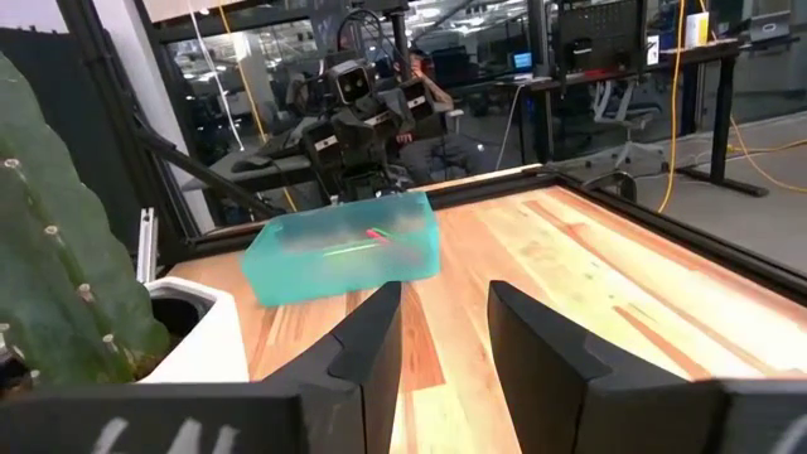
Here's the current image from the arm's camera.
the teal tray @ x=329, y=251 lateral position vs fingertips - Left by 0.113 metres
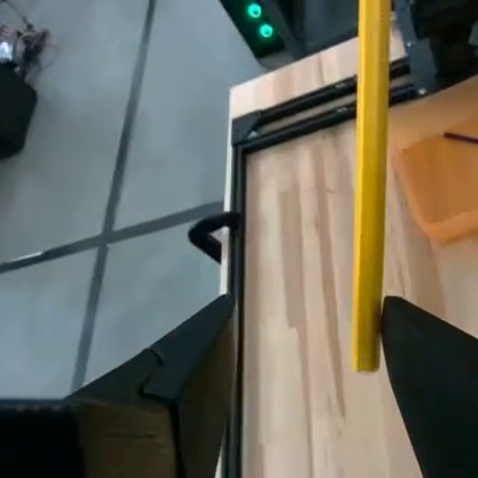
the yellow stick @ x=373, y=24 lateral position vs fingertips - Right by 0.012 metres
